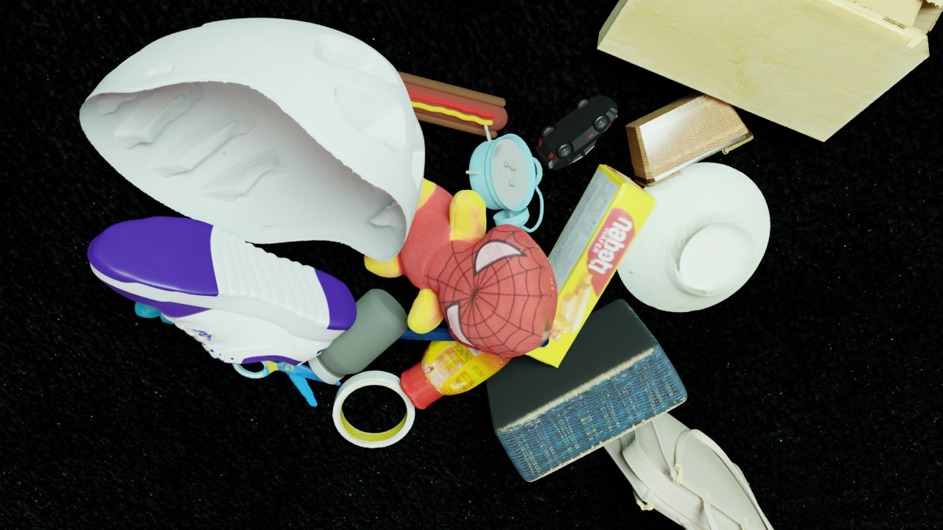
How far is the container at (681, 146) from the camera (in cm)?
68.3
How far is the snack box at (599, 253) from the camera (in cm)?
70.4
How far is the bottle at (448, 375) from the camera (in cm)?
75.6
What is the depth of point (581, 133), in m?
0.666
